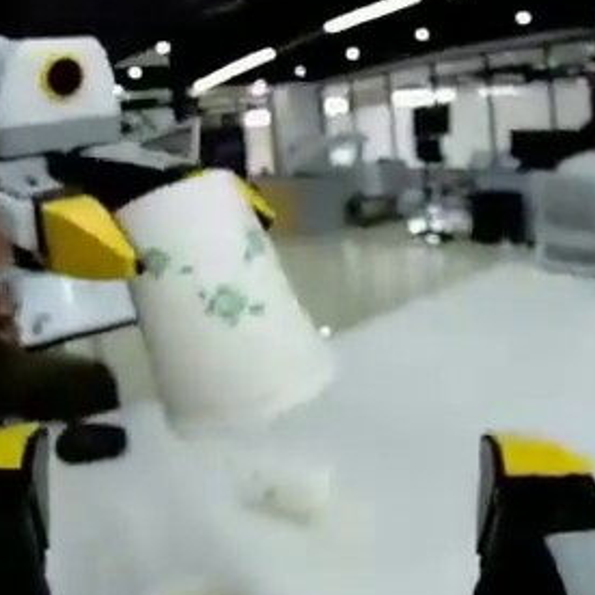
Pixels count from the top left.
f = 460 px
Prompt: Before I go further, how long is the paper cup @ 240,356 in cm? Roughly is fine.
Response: I'd put the paper cup @ 240,356 at 9 centimeters.

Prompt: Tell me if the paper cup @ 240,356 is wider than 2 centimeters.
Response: yes

